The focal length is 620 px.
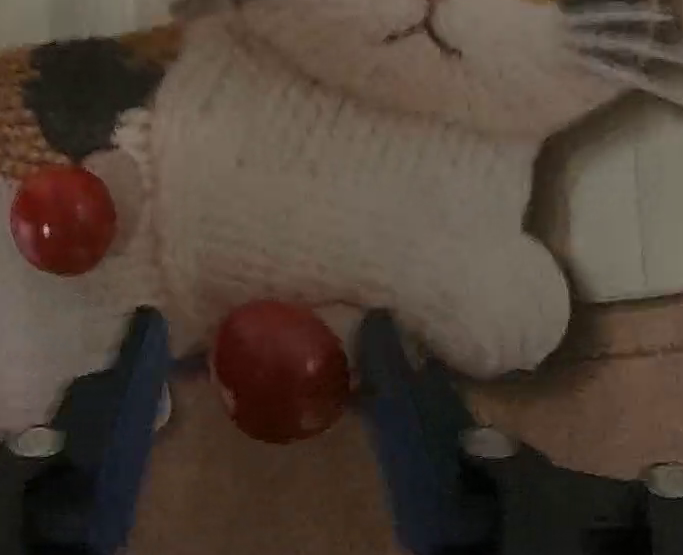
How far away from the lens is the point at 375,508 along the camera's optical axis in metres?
0.14

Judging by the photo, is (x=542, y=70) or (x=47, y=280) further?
(x=47, y=280)

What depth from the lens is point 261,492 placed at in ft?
0.49

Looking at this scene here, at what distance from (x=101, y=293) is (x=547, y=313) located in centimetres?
10.8

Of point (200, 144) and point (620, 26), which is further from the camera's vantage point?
point (200, 144)

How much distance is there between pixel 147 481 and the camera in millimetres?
157

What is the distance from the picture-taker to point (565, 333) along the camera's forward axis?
0.418ft

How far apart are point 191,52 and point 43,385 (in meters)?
0.10

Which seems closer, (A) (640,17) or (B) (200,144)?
(A) (640,17)

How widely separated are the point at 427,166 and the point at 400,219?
0.01m

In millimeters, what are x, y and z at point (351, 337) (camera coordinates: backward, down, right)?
(-135, 13, 2)

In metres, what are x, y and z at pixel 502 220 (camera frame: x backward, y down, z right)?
(-0.127, -0.011, 0.034)

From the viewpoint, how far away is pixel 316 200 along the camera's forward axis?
0.14m

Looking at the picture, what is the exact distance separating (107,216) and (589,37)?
0.12 m

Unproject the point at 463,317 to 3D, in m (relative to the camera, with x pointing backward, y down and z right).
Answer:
(-0.132, 0.009, 0.026)

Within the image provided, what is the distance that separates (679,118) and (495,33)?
0.04m

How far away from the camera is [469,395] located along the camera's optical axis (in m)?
0.13

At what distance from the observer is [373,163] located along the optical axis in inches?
5.18

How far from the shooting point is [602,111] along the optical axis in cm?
11.9

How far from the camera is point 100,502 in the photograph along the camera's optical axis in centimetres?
7.4

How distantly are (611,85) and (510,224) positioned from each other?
37 millimetres
